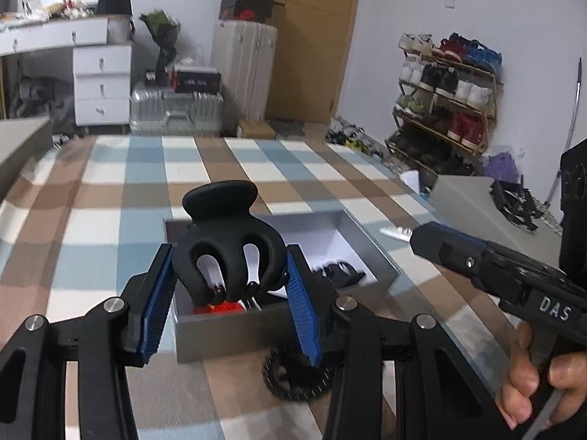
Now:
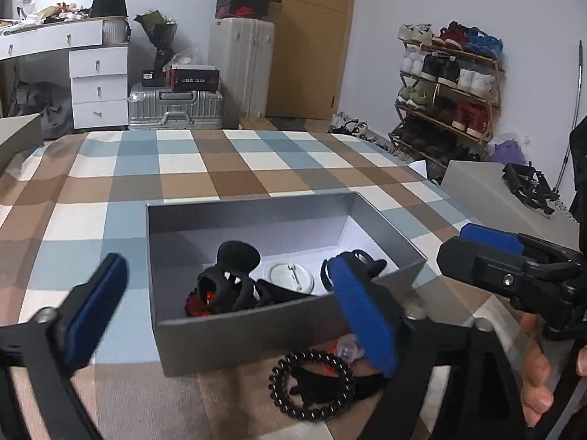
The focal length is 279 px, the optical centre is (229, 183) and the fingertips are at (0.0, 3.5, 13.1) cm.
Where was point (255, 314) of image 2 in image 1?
[259, 313]
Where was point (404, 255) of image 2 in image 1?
[380, 267]
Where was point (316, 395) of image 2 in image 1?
[302, 381]
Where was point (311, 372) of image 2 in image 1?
[300, 362]
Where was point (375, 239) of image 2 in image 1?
[357, 252]
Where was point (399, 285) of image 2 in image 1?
[375, 293]
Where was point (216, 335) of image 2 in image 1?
[226, 329]
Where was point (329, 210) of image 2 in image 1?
[320, 224]
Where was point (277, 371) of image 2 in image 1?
[269, 360]
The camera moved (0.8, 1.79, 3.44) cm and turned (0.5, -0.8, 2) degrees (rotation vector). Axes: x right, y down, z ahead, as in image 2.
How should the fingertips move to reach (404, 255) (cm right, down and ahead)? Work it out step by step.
Same point in image 1: (380, 267)
Lens distortion: too large to triangulate
Depth ≈ 17.7 cm
Right of the camera ≈ 13.3 cm
Down from the camera ≈ 5.5 cm
Offset = (right, down, depth) - fingertips = (13.3, 5.5, 17.7) - (0.0, 3.5, 13.1) = (13.3, 2.0, 4.6) cm
Would the fingertips close on that exact spot? no
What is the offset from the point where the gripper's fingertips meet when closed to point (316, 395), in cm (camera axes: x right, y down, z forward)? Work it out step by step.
Same point in image 1: (302, 381)
Lens distortion: too large to triangulate
Depth ≈ 12.3 cm
Right of the camera ≈ 5.1 cm
Down from the camera ≈ 12.5 cm
Offset = (right, down, depth) - fingertips = (5.1, 12.5, 12.3) - (0.0, 3.5, 13.1) = (5.1, 9.0, -0.8) cm
Would the fingertips close on that exact spot? no
